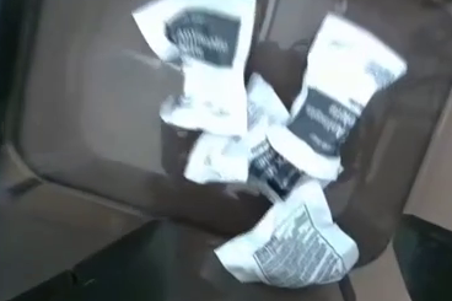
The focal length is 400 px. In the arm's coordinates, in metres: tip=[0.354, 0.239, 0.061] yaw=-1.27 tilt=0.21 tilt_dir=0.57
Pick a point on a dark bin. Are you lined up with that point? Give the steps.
Dark bin: pixel (424, 70)
Where the gripper would land: (275, 190)
Offset right in the picture ≈ 0.058 m
Offset up in the picture ≈ 0.047 m
Picture right, in the arm's axes = (cos(yaw), sin(yaw)) = (cos(-1.27), sin(-1.27)) = (0.296, -0.955)
Picture up, in the arm's axes = (-sin(yaw), cos(yaw)) = (0.955, 0.296)
Move = offset right · picture right + offset up · picture up = 0.058 · (0.296, -0.955) + 0.047 · (0.955, 0.296) = (0.062, -0.041) m
Goal = tip + move = (0.354, 0.239) + (0.062, -0.041) = (0.416, 0.198) m
Distance to move = √(0.062² + (-0.041)²) = 0.074 m
Lined up (within 0.02 m)? 0.074 ≥ 0.02, so no
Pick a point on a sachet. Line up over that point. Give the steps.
Sachet: pixel (285, 241)
Where the gripper would land: (275, 190)
Offset right in the picture ≈ 0.003 m
Offset up in the picture ≈ -0.017 m
Picture right, in the arm's axes = (cos(yaw), sin(yaw)) = (cos(-1.27), sin(-1.27)) = (0.296, -0.955)
Picture up, in the arm's axes = (-sin(yaw), cos(yaw)) = (0.955, 0.296)
Move = offset right · picture right + offset up · picture up = 0.003 · (0.296, -0.955) + (-0.017) · (0.955, 0.296) = (-0.015, -0.008) m
Goal = tip + move = (0.354, 0.239) + (-0.015, -0.008) = (0.339, 0.231) m
Distance to move = √((-0.015)² + (-0.008)²) = 0.017 m
Already lined up (within 0.02 m)? 0.017 < 0.02, so yes
